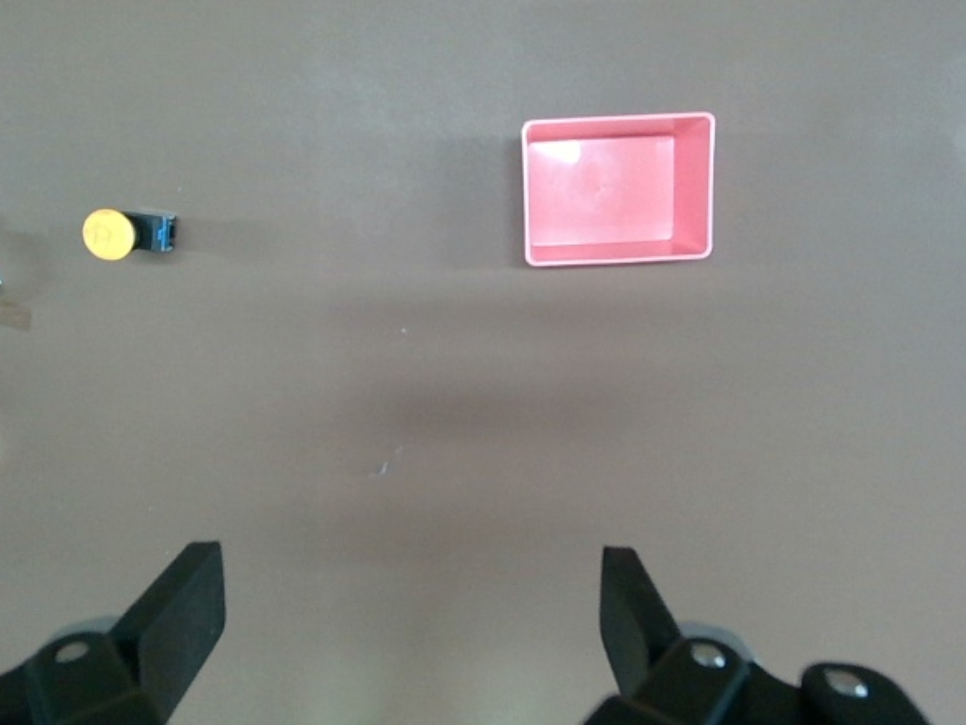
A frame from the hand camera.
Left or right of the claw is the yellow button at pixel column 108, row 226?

left

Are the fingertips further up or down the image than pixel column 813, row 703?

up

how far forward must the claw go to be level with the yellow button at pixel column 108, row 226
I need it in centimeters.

around 34 centimeters

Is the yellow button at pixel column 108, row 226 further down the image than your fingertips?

no

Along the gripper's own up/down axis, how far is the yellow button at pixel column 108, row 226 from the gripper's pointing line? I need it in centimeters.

10 centimeters up

